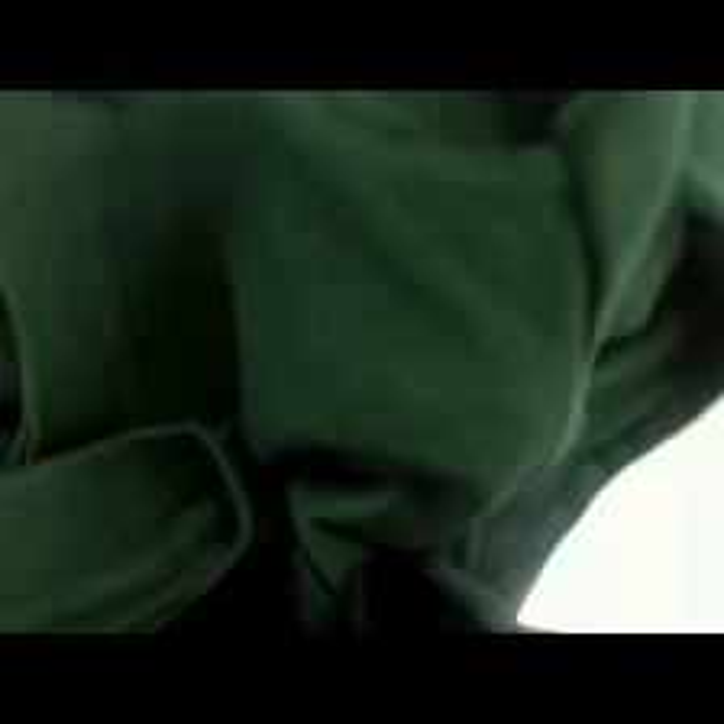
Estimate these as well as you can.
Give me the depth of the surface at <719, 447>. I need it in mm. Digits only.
205
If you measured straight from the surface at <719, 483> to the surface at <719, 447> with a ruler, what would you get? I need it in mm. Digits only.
11
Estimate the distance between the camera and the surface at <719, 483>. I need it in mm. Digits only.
208
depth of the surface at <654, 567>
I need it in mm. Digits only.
216
